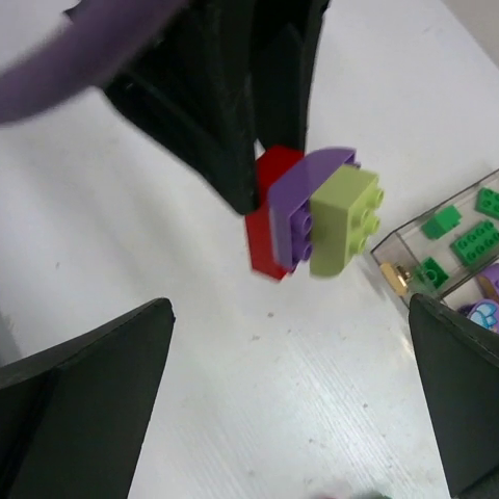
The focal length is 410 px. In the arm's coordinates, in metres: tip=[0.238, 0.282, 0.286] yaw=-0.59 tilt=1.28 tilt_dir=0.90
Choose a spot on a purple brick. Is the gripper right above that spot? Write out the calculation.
Purple brick: pixel (289, 194)
Spot straight below the gripper: (237, 378)
Error right in the picture ≈ 0.002 m
Error up in the picture ≈ 0.052 m
Picture right, in the arm's axes = (cos(yaw), sin(yaw)) = (cos(-0.59), sin(-0.59)) = (0.831, -0.556)
Picture up, in the arm's axes = (-sin(yaw), cos(yaw)) = (0.556, 0.831)
Move = error right · picture right + error up · picture up = 0.002 · (0.831, -0.556) + 0.052 · (0.556, 0.831) = (0.031, 0.042) m
Target = tip + move = (0.238, 0.282) + (0.031, 0.042) = (0.269, 0.324) m
Distance to move = √(0.031² + 0.042²) = 0.052 m
Lined up (within 0.02 m)? 0.052 ≥ 0.02, so no
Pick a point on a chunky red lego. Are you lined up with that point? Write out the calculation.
Chunky red lego: pixel (276, 161)
Spot straight below the gripper: (237, 378)
Error right in the picture ≈ -0.002 m
Error up in the picture ≈ 0.079 m
Picture right, in the arm's axes = (cos(yaw), sin(yaw)) = (cos(-0.59), sin(-0.59)) = (0.831, -0.556)
Picture up, in the arm's axes = (-sin(yaw), cos(yaw)) = (0.556, 0.831)
Move = error right · picture right + error up · picture up = -0.002 · (0.831, -0.556) + 0.079 · (0.556, 0.831) = (0.042, 0.067) m
Target = tip + move = (0.238, 0.282) + (0.042, 0.067) = (0.280, 0.349) m
Distance to move = √(0.042² + 0.067²) = 0.079 m
Lined up (within 0.02 m)? 0.079 ≥ 0.02, so no
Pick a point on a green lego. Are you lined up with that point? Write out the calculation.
Green lego: pixel (342, 205)
Spot straight below the gripper: (237, 378)
Error right in the picture ≈ 0.022 m
Error up in the picture ≈ 0.044 m
Picture right, in the arm's axes = (cos(yaw), sin(yaw)) = (cos(-0.59), sin(-0.59)) = (0.831, -0.556)
Picture up, in the arm's axes = (-sin(yaw), cos(yaw)) = (0.556, 0.831)
Move = error right · picture right + error up · picture up = 0.022 · (0.831, -0.556) + 0.044 · (0.556, 0.831) = (0.043, 0.024) m
Target = tip + move = (0.238, 0.282) + (0.043, 0.024) = (0.281, 0.306) m
Distance to move = √(0.043² + 0.024²) = 0.049 m
Lined up (within 0.02 m)? 0.049 ≥ 0.02, so no
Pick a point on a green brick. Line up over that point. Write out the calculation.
Green brick: pixel (483, 238)
Spot straight below the gripper: (237, 378)
Error right in the picture ≈ 0.280 m
Error up in the picture ≈ 0.159 m
Picture right, in the arm's axes = (cos(yaw), sin(yaw)) = (cos(-0.59), sin(-0.59)) = (0.831, -0.556)
Picture up, in the arm's axes = (-sin(yaw), cos(yaw)) = (0.556, 0.831)
Move = error right · picture right + error up · picture up = 0.280 · (0.831, -0.556) + 0.159 · (0.556, 0.831) = (0.321, -0.024) m
Target = tip + move = (0.238, 0.282) + (0.321, -0.024) = (0.559, 0.258) m
Distance to move = √(0.321² + (-0.024)²) = 0.322 m
Lined up already (within 0.02 m)? 0.322 ≥ 0.02, so no
